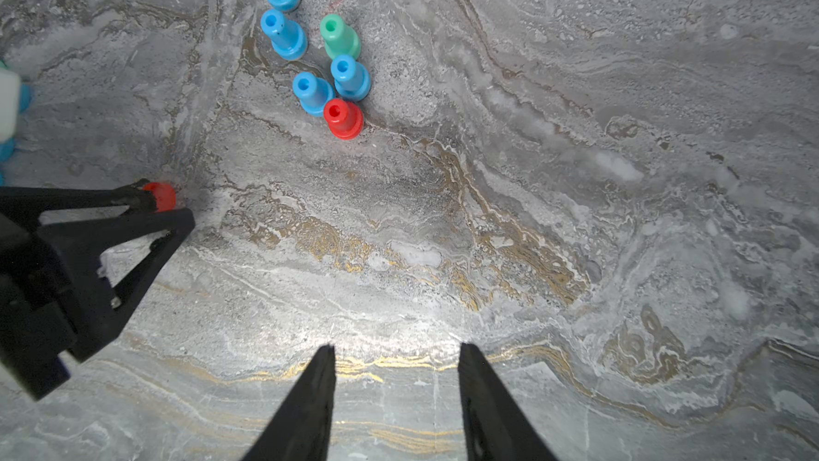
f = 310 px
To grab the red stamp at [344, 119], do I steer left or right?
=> Left, no doubt.
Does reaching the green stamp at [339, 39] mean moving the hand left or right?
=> Left, that's it.
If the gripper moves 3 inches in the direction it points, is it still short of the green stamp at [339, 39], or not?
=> yes
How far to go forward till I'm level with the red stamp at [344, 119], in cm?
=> Something like 14.1 centimeters.
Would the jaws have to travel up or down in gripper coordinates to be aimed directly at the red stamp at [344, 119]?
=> It's up.
